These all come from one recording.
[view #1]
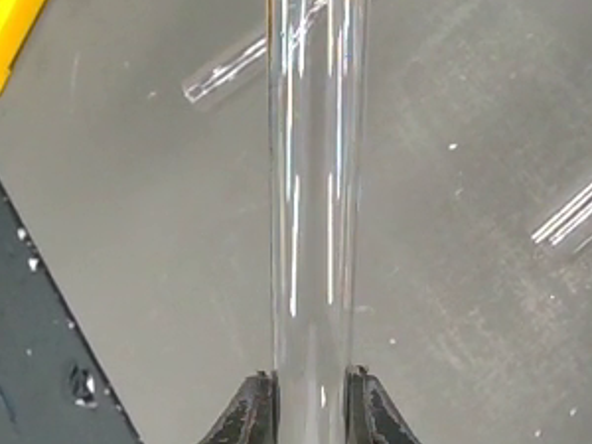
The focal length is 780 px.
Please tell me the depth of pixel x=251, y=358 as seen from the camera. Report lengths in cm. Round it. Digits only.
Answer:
31
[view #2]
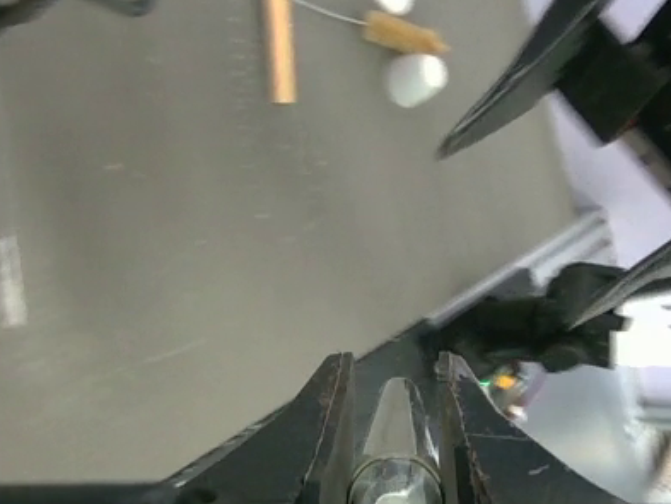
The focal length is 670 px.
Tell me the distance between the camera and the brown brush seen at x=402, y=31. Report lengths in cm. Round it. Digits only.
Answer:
59
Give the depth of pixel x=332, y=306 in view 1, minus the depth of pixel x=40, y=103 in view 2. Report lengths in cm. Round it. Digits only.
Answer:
-27
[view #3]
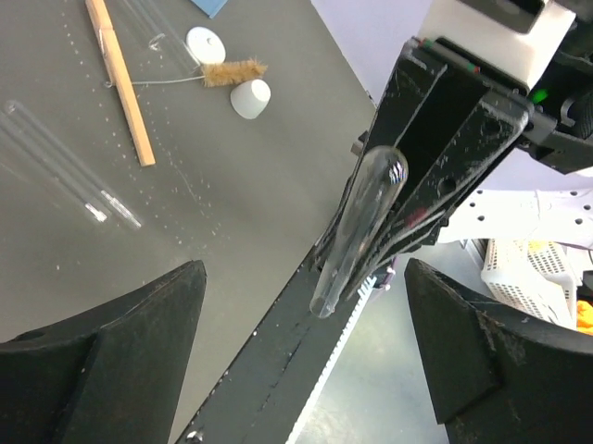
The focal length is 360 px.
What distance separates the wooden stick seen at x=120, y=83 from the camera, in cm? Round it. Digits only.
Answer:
35
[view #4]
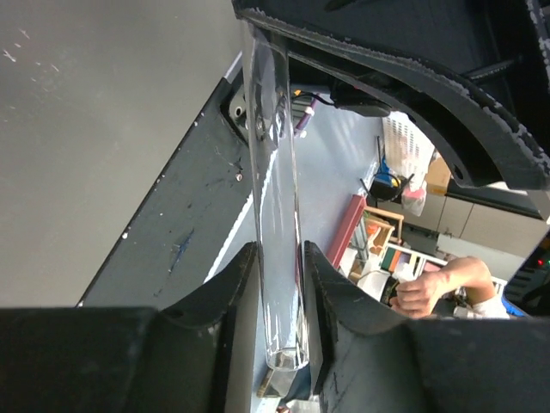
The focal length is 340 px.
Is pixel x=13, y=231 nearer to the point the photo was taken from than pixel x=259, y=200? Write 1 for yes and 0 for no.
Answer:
0
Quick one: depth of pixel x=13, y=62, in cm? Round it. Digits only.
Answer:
16
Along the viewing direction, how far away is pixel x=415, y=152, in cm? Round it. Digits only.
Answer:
78
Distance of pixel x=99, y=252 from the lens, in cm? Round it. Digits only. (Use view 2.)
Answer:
41
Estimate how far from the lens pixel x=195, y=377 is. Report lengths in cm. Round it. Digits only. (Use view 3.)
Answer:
37
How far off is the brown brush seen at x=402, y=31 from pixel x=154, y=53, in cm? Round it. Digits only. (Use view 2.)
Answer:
23
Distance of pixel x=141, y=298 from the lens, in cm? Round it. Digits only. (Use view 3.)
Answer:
10
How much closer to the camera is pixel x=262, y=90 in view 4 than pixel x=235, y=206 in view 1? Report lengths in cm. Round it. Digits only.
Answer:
20
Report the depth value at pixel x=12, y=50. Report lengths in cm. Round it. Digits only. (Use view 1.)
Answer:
39
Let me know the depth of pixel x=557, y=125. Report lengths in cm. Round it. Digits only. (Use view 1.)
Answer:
25
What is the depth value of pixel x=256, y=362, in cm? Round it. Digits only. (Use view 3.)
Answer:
41
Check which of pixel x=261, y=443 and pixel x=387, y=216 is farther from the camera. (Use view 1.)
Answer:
pixel x=387, y=216
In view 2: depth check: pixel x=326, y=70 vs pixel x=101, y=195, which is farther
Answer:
pixel x=326, y=70
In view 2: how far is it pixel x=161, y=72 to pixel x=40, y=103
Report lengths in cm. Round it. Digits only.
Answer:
8
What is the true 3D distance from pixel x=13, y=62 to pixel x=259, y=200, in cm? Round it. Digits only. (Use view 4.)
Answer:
14
